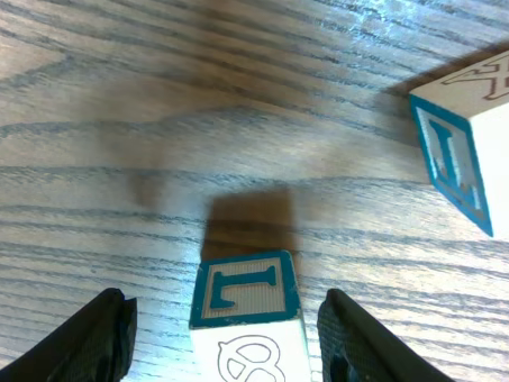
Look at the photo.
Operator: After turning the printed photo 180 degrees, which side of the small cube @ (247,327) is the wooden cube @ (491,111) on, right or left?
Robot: Left.
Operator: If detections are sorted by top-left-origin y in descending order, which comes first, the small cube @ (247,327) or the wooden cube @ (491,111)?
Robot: The small cube.
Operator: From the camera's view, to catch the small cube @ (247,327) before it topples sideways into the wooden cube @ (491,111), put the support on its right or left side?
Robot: Right.
